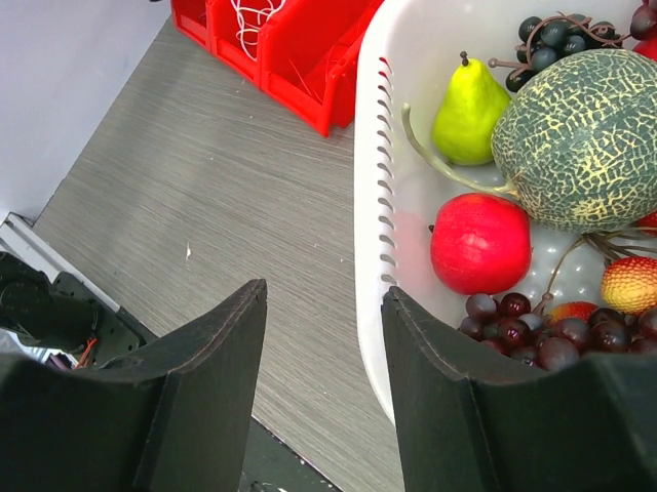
Does a rightward nudge carry the red apple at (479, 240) away from the centre or toward the centre of the image? Answer in JSON.

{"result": "away from the centre"}

If I poke the pear on its right side, will it slide toward the centre of the photo? Answer in JSON.

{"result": "yes"}

To slide the pear toward the centre of the photo, which side of it should you push on, left or right? Answer in JSON.

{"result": "right"}

